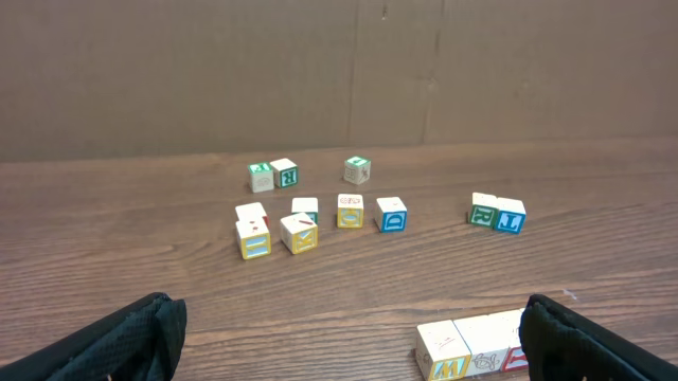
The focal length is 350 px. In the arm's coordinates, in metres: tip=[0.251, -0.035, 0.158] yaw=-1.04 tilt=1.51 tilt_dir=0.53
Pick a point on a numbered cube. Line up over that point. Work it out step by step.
Numbered cube: at (441, 350)
Where the gripper would land: below the image
Gap right in the image ≈ 0.081 m
Gap up in the image ≈ 0.092 m
Image right, in the arm's axes = (cos(yaw), sin(yaw)) = (cos(-1.04), sin(-1.04)) = (0.506, -0.862)
Image up, in the arm's axes = (-sin(yaw), cos(yaw)) = (0.862, 0.506)
Move = gap right · image right + gap up · image up = 0.081 · (0.506, -0.862) + 0.092 · (0.862, 0.506) = (0.120, -0.023) m
New position = tip + move = (0.251, -0.035) + (0.120, -0.023) = (0.371, -0.058) m
Length of the move = √(0.120² + (-0.023)²) = 0.122 m
Already lined up (within 0.02 m)? 0.122 ≥ 0.02, so no
